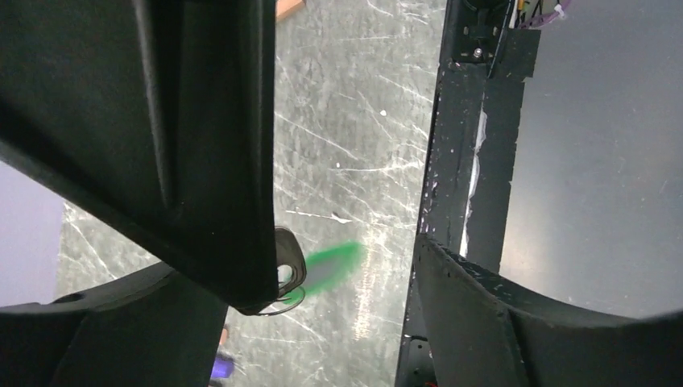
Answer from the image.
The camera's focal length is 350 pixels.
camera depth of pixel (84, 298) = 73 mm.
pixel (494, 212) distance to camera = 490 mm.
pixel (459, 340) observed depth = 91 mm.
